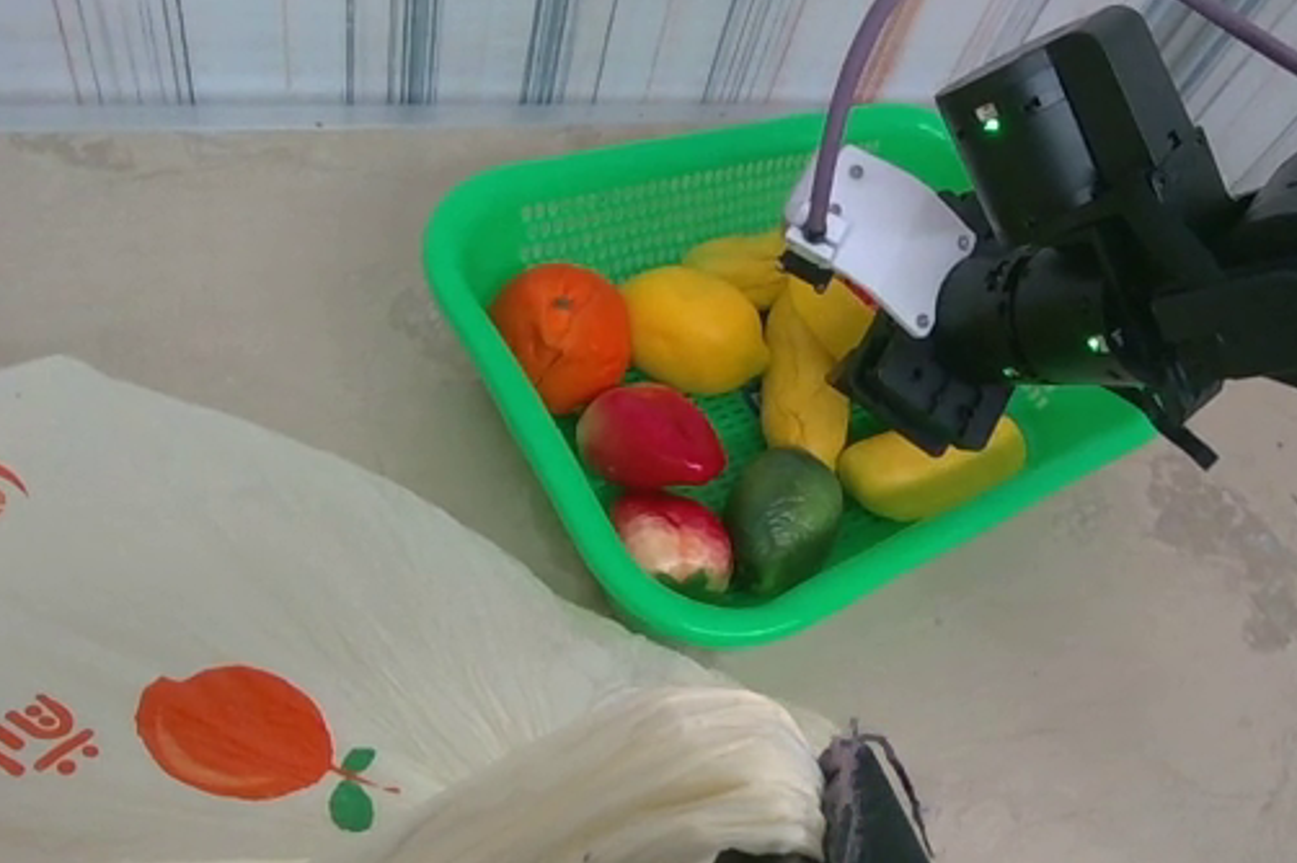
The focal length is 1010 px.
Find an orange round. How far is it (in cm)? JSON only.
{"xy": [561, 313], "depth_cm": 48.6}
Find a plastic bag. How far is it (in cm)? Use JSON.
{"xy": [275, 683], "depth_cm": 36.2}
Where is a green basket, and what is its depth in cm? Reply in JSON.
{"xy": [623, 210], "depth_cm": 53.8}
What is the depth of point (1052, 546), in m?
0.61
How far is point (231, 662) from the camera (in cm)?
36.1
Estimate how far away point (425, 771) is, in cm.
36.2
